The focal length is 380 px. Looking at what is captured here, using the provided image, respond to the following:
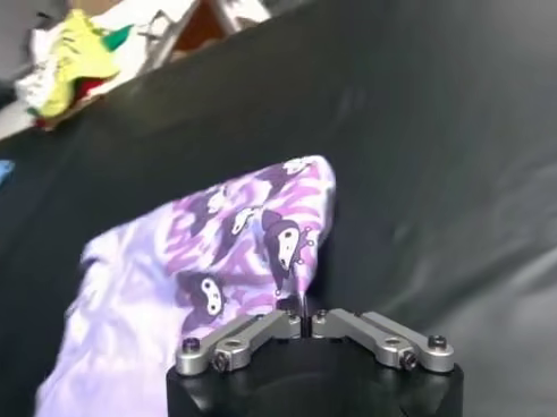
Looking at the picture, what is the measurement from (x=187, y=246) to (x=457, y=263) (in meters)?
0.20

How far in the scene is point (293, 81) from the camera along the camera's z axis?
0.44 meters

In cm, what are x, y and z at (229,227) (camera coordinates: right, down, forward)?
(-3.7, 1.4, 28.8)

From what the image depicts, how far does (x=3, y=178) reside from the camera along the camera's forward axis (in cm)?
88.3

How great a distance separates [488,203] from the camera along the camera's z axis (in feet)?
0.80

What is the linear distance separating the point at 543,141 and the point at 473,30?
5.79 inches

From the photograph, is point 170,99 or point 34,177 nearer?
point 170,99

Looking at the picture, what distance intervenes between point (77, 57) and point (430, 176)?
0.85m

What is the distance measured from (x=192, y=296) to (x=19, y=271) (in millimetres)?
429

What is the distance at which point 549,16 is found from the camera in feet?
0.98

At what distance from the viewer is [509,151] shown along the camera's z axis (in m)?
0.25

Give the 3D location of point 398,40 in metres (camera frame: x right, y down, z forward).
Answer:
(0.123, -0.172, 0.383)

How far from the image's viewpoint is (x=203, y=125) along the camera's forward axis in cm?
50.1

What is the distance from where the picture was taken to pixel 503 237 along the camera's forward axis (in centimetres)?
22.5

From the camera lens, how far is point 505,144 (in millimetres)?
259

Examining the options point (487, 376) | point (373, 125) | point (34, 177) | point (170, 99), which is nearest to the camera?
point (487, 376)

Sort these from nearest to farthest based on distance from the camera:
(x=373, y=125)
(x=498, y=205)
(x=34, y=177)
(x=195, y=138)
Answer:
(x=498, y=205), (x=373, y=125), (x=195, y=138), (x=34, y=177)

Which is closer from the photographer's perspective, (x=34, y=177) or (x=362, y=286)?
(x=362, y=286)

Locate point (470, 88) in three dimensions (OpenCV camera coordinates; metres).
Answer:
(0.156, -0.097, 0.301)

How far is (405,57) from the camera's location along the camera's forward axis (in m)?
0.36

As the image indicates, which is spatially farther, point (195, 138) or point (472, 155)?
point (195, 138)

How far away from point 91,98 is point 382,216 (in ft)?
2.49

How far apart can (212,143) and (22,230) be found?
420mm
